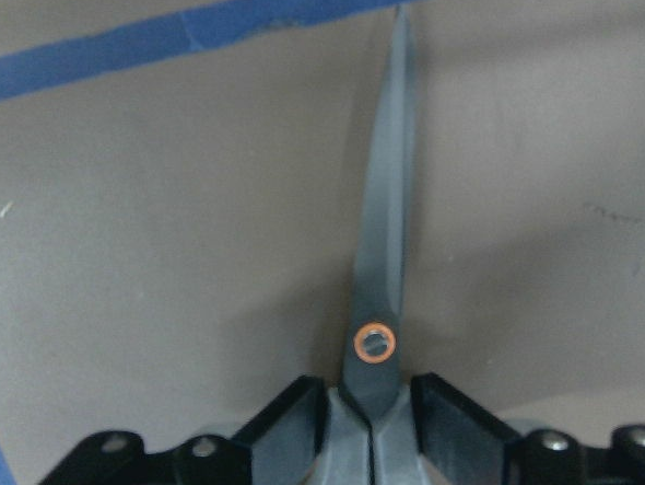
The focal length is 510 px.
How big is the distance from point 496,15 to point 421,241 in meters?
0.060

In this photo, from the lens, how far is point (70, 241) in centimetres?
13.9

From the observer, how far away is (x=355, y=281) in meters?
0.139

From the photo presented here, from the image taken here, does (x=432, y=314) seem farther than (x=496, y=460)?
Yes

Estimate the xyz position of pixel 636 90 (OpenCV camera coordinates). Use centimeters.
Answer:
(8.2, -4.0, 13.2)

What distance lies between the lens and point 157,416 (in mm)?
148

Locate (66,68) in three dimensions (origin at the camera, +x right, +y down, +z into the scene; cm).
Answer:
(-6.6, -4.5, 13.0)

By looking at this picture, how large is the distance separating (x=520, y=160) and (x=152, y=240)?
0.101 m

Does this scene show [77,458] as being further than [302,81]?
No

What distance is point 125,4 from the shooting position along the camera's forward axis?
0.127 meters

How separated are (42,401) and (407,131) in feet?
0.425

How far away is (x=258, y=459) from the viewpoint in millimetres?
99

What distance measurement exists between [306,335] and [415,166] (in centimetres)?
5.6

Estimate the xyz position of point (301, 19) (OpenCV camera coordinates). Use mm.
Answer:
(-5, -57, 129)

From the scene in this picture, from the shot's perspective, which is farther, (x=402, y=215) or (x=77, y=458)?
(x=402, y=215)

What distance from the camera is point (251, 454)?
0.320ft

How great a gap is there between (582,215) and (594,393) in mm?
53

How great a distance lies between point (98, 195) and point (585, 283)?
0.135 m

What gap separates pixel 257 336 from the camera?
14.2cm

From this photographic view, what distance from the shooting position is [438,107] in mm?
132

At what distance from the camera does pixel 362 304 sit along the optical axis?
0.452ft
